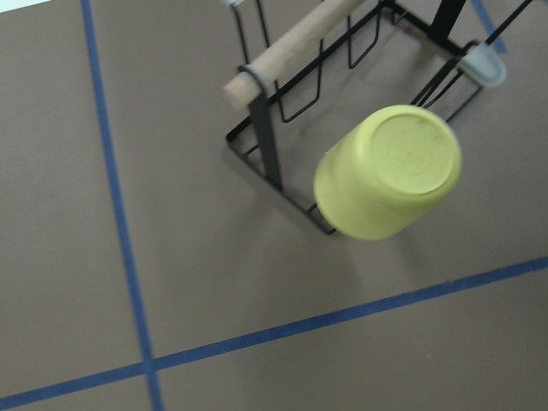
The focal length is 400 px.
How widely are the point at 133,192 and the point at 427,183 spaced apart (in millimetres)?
268

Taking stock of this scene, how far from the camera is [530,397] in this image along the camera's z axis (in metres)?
0.316

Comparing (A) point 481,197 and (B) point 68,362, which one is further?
(A) point 481,197

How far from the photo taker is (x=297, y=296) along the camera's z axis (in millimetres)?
344

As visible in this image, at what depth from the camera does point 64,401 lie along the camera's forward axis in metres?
0.326

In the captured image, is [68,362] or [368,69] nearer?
[68,362]

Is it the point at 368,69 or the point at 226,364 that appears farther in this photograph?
the point at 368,69

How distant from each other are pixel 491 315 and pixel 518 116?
192mm

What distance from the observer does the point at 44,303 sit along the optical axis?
1.142 ft

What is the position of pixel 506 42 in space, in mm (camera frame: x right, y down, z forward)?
(237, -166, 410)

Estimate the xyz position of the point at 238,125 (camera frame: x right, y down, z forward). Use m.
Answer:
(-0.034, -0.077, 0.387)

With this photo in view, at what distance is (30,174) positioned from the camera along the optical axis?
38.2cm

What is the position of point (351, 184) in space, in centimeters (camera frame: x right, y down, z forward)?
(4.1, -1.1, 21.6)

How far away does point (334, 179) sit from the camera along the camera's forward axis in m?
0.228

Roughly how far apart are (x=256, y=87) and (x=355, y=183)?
0.074 m

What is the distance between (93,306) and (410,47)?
39.0 cm

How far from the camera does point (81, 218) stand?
0.368 metres

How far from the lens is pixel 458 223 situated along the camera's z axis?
358 mm

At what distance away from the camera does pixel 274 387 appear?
0.324 metres

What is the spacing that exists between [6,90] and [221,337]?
12.99 inches

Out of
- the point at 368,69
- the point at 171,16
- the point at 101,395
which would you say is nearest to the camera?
the point at 101,395

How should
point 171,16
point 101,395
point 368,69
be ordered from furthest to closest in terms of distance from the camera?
point 171,16 > point 368,69 > point 101,395

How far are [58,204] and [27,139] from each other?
7.8 centimetres
